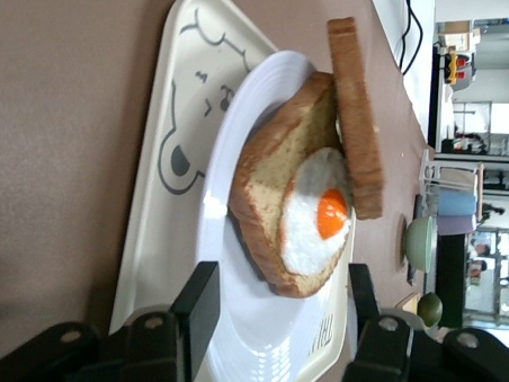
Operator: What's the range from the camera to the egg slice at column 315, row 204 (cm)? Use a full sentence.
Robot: Along the camera's viewing axis, the egg slice at column 315, row 204 is 29.6 cm out.
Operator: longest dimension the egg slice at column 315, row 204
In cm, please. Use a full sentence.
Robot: At full length, the egg slice at column 315, row 204 measures close to 8.8 cm.
